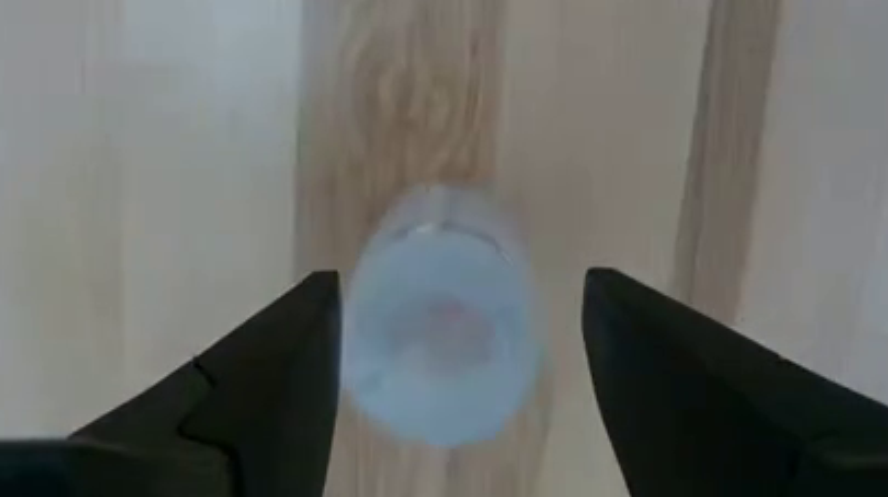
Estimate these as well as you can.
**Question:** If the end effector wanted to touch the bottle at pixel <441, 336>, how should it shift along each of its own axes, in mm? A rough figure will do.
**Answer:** left: 2, then down: 12, then forward: 10

